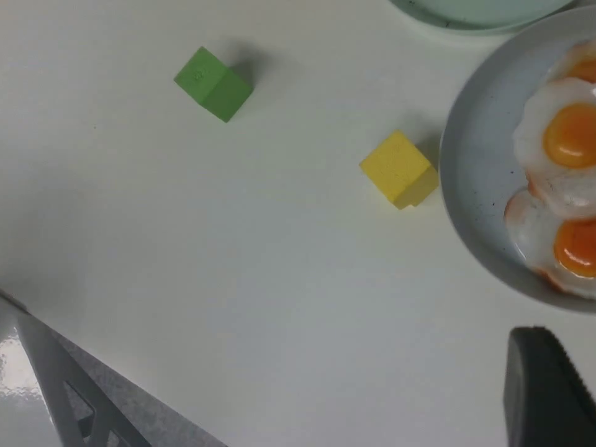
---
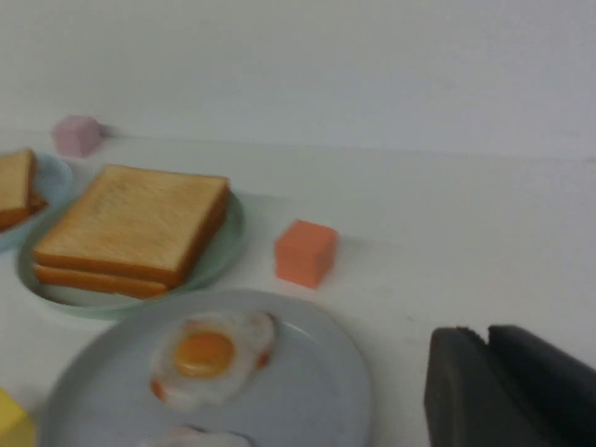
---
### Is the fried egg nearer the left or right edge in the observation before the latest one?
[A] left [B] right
B

